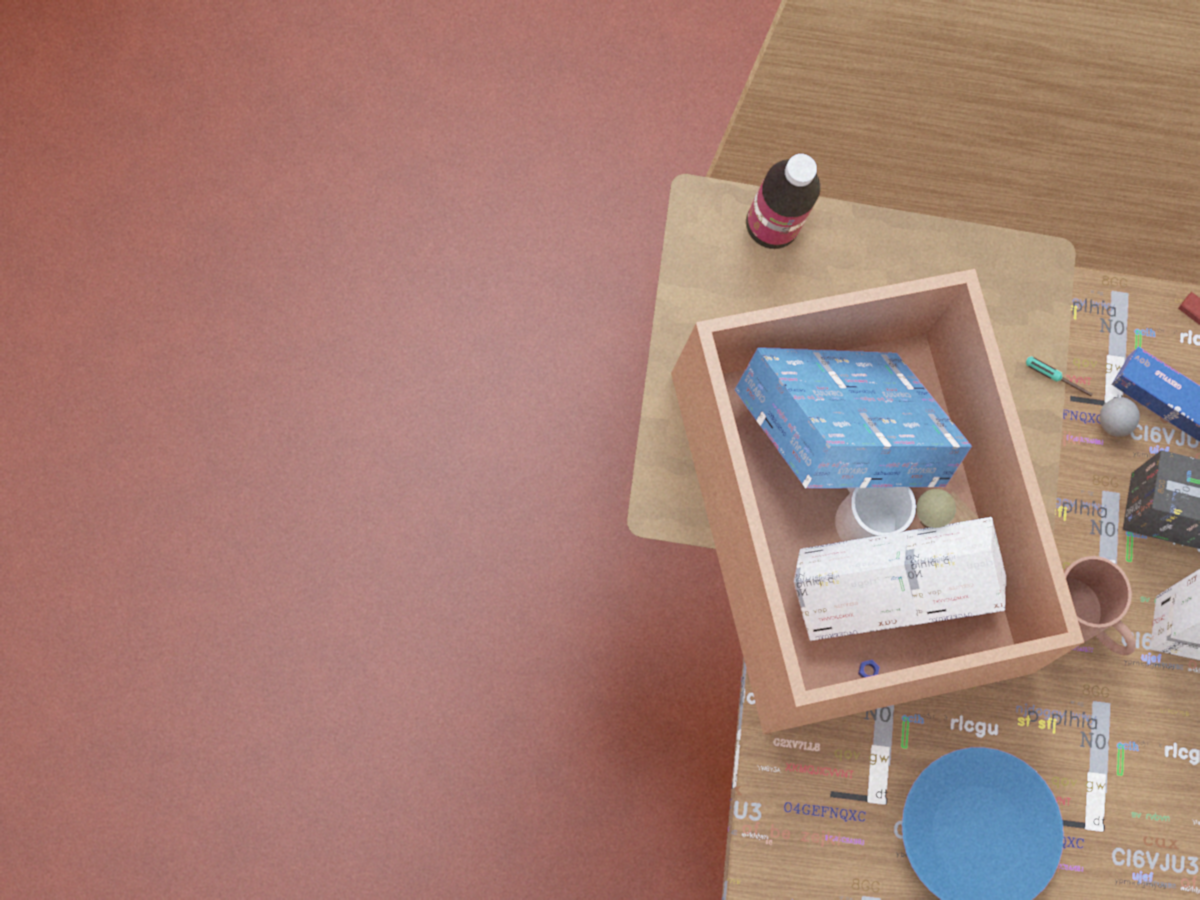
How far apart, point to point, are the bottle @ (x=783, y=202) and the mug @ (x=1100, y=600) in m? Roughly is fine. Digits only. 0.5
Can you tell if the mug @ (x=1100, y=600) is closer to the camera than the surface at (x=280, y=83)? Yes.
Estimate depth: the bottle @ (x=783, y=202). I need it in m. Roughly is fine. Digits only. 2.5
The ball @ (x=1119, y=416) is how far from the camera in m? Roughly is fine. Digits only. 2.6
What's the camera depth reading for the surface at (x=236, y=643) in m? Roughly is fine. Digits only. 3.3
